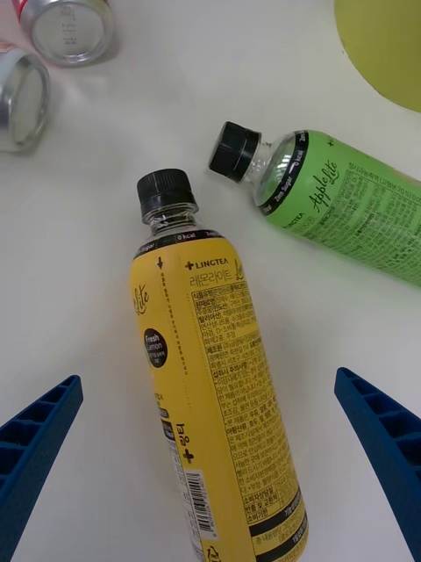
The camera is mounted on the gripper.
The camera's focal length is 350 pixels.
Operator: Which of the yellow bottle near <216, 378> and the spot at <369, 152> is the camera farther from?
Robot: spot at <369, 152>
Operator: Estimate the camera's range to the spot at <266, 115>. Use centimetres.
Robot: 25.9
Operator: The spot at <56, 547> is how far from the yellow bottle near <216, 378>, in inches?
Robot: 5.5
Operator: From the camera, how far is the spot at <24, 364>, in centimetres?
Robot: 19.7
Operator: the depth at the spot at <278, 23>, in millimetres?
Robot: 272
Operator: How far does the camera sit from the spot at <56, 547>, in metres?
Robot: 0.190
